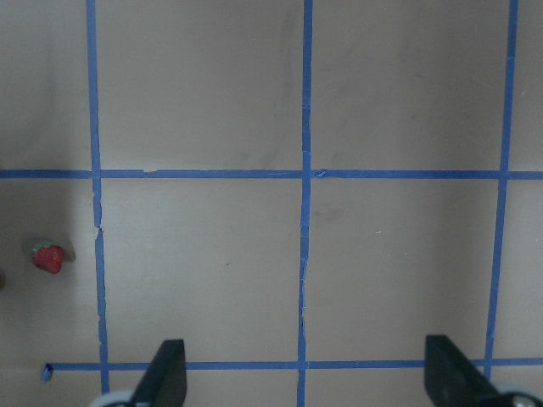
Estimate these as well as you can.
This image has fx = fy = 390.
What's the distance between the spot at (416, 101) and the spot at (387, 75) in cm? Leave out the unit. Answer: 4.5
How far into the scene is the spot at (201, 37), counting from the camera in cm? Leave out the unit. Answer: 43.8
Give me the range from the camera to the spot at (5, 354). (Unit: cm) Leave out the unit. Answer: 47.5
